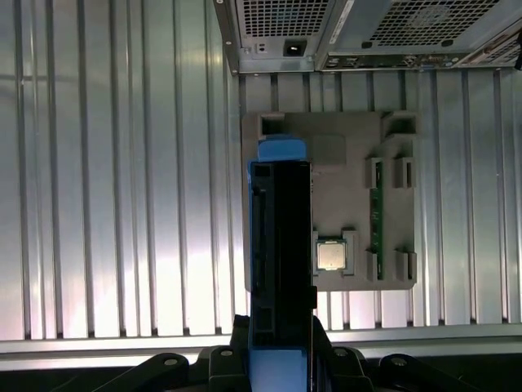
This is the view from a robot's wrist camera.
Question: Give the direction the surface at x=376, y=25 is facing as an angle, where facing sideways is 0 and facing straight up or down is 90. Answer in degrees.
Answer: 1

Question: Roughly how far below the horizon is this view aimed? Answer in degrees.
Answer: 90

